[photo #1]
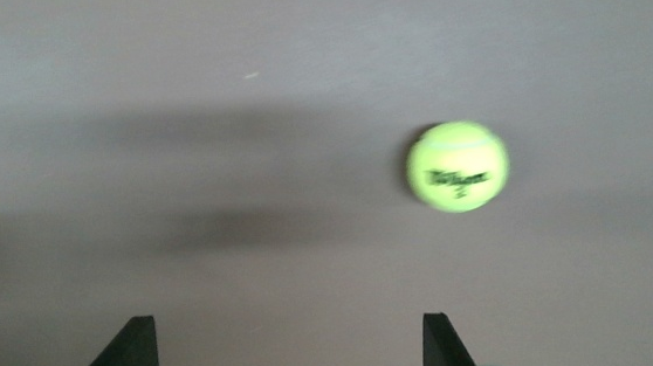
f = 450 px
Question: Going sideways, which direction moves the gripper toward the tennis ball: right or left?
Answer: Right.

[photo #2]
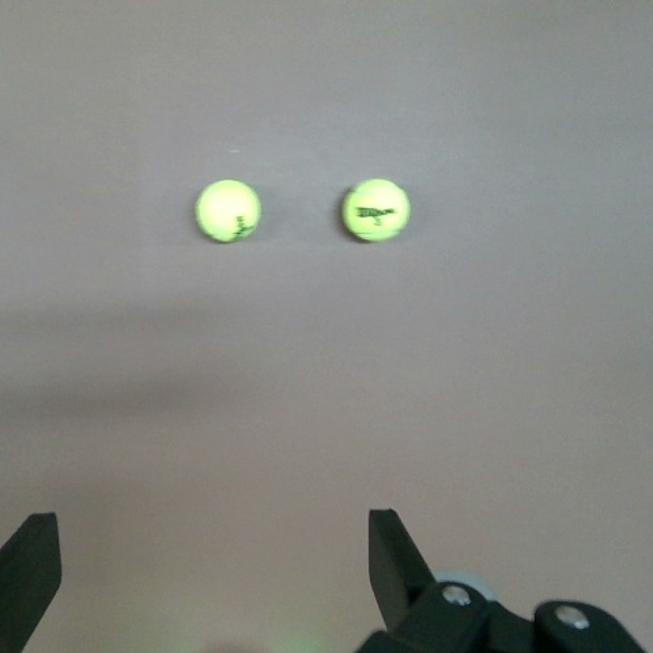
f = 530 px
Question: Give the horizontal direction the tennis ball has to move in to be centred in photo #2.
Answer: Right.

